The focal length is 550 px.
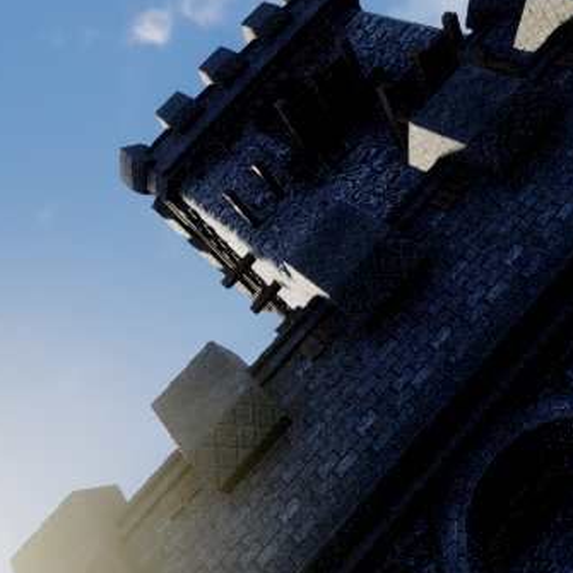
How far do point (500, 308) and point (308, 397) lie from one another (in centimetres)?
288

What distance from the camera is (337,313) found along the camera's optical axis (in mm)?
8183

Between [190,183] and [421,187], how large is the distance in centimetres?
1337

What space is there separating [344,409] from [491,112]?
4.86m

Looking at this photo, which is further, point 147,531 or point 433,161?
point 433,161

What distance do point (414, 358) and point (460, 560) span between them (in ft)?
8.18

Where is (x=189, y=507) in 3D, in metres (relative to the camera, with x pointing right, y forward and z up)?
(-1.36, 7.71, -3.14)

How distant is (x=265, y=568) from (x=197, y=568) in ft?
3.43

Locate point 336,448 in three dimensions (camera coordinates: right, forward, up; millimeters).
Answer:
(669, 7088, -2154)

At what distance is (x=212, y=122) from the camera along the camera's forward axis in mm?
21083

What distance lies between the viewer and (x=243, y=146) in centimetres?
2027

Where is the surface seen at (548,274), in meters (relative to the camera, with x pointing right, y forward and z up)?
(3.40, 6.91, 0.14)

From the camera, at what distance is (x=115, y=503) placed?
28.8 feet

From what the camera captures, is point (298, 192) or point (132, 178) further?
point (132, 178)

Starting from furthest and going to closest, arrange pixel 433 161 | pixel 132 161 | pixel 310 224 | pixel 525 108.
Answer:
pixel 132 161, pixel 310 224, pixel 433 161, pixel 525 108

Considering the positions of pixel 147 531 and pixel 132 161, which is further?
pixel 132 161

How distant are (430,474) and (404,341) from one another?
1821 mm

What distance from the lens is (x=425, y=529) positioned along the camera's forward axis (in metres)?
6.50

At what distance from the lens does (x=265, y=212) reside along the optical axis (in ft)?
58.6

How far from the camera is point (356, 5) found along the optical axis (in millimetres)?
21888

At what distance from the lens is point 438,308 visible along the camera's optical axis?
7415mm

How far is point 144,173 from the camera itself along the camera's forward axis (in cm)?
2146

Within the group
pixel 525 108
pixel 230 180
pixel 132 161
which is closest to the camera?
pixel 525 108
